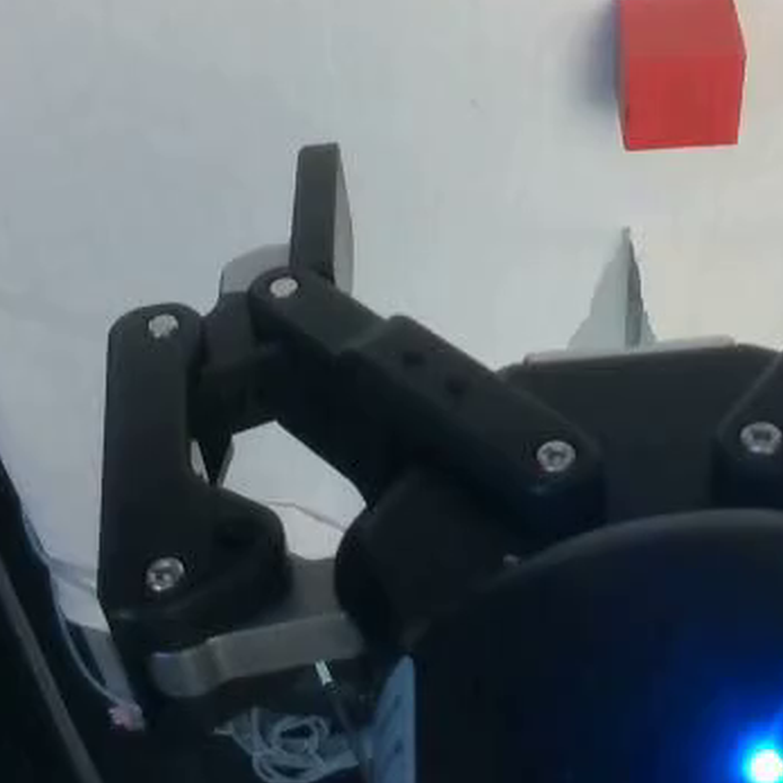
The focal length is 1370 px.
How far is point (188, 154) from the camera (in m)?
0.667
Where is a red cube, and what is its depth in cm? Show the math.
Pixel: (678, 68)
Edges: (618, 70), (744, 64)
Span in pixels = sqrt((744 - 618)^2 + (70 - 64)^2) = 126 px
Physical span ≈ 5.1 cm
Distance = focal length * physical span / span in pixels = 1370 * 5.1 / 126 = 55.5 cm
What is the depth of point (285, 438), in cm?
81.3
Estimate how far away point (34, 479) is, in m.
0.856
